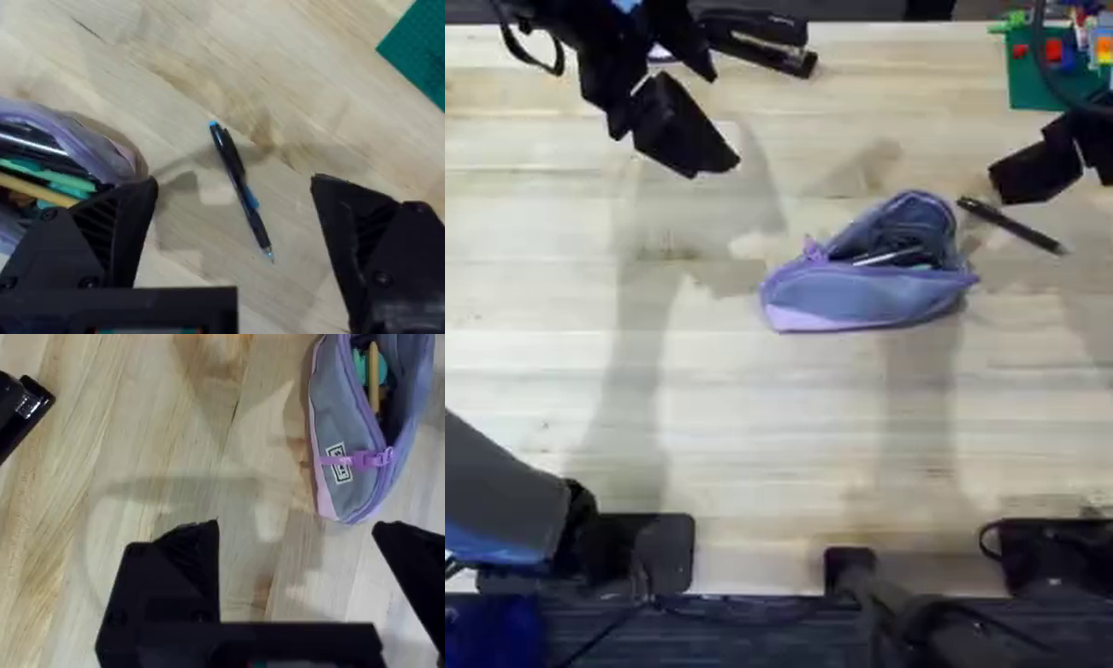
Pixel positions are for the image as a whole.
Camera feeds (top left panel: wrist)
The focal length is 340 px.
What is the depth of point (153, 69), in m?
0.319
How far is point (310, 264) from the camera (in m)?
0.335
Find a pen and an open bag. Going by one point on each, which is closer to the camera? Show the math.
Pen: at (242, 194), depth ≈ 32.2 cm
Open bag: at (19, 162), depth ≈ 27.7 cm
Depths: 27.7 < 32.2
Answer: open bag
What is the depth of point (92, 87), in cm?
31.5
